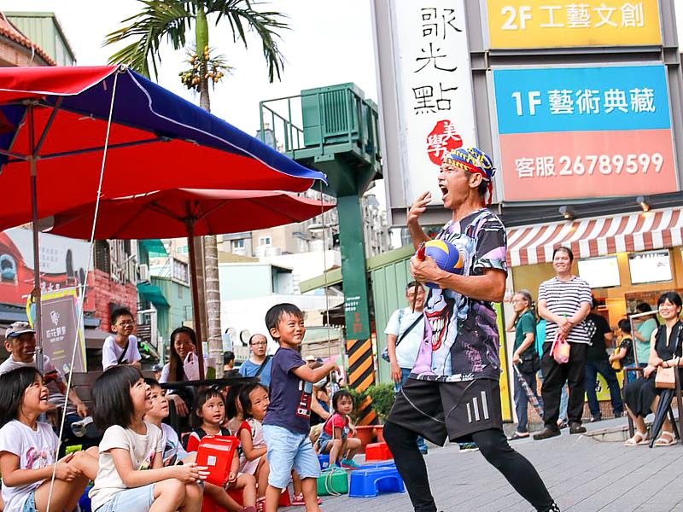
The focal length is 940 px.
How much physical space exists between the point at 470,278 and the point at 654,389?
5.75 m

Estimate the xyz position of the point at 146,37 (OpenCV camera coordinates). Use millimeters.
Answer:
(-3052, -3413, 14781)

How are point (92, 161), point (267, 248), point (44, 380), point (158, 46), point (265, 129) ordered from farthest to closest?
point (267, 248) → point (265, 129) → point (158, 46) → point (92, 161) → point (44, 380)

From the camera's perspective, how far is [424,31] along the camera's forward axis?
15.7 meters

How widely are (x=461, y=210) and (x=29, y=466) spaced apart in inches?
107

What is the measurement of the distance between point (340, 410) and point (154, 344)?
2810 cm

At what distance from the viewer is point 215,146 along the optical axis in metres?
6.55

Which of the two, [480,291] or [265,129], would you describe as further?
[265,129]

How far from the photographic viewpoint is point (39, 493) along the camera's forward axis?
197 inches

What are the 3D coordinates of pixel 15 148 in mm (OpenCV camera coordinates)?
(-2443, -810, 7086)

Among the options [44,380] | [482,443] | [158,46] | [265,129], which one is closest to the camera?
[482,443]

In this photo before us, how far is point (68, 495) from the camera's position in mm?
5102

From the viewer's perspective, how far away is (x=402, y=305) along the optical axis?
1842 centimetres

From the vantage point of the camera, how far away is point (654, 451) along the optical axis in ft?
29.6

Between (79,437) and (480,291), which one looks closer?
(480,291)

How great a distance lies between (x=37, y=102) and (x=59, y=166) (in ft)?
7.65

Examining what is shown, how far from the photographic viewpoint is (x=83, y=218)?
364 inches

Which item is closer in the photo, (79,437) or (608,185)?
(79,437)

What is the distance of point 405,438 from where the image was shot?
4832 mm

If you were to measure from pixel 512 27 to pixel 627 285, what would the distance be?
4.72 meters

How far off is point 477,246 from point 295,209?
4.84 meters

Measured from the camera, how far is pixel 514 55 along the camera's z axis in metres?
15.8

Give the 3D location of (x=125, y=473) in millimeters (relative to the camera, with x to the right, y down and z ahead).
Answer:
(-1085, 1093, 4754)
